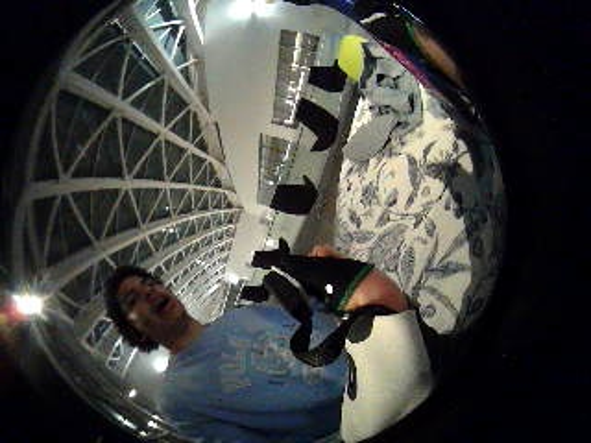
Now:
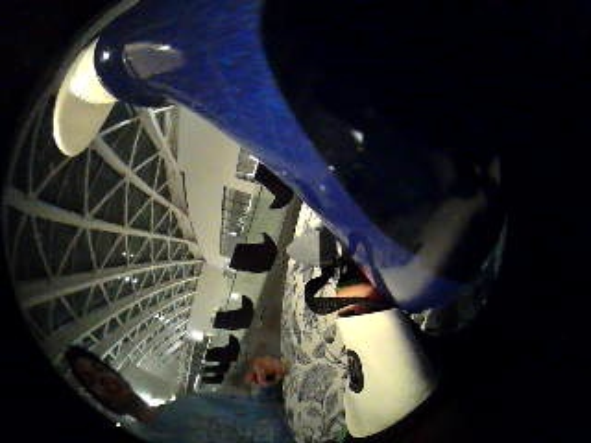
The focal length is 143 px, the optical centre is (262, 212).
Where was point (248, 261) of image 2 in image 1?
[291, 201]
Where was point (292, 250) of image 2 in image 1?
[349, 148]
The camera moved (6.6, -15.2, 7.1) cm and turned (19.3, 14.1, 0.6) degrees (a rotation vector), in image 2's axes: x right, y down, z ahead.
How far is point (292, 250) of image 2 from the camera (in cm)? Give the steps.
Same point in image 1: (349, 148)
Lens distortion: too large to triangulate
Estimated depth ≈ 36.8 cm
